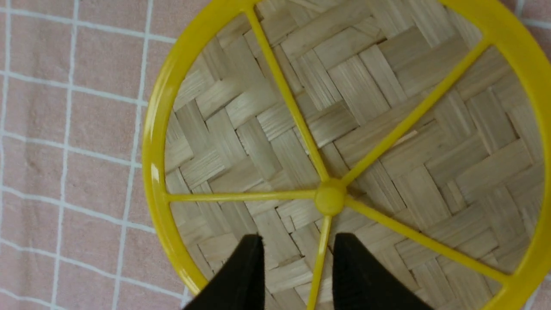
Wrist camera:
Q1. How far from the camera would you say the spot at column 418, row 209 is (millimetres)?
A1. 194mm

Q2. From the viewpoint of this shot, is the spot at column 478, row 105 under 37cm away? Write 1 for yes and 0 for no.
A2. 1

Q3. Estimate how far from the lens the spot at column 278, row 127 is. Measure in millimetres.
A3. 201mm

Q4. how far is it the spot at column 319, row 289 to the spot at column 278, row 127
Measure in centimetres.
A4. 9.0cm

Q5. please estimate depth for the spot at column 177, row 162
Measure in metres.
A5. 0.220m

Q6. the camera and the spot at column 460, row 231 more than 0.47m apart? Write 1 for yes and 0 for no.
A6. 0

